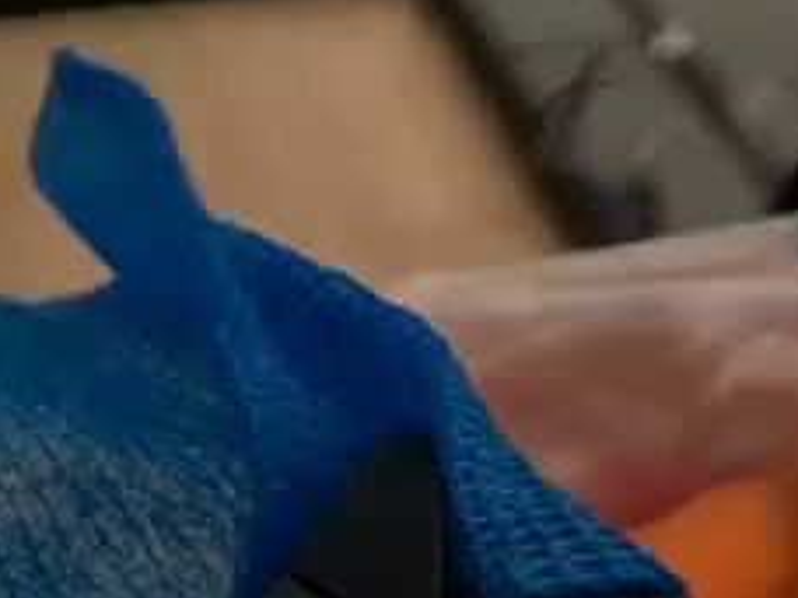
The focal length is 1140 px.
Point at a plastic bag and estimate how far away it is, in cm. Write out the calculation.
Location: (656, 354)
Edges: (643, 245), (684, 501)
Size in the image = √((684 − 643)² + (501 − 245)²) = 259 px
Actual size ≈ 9.1 cm
Distance = focal length × actual size / size in the image = 1140 × 9.1 / 259 = 40.1 cm
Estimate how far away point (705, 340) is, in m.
0.368
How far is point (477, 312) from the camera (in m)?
0.352
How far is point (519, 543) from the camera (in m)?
0.080
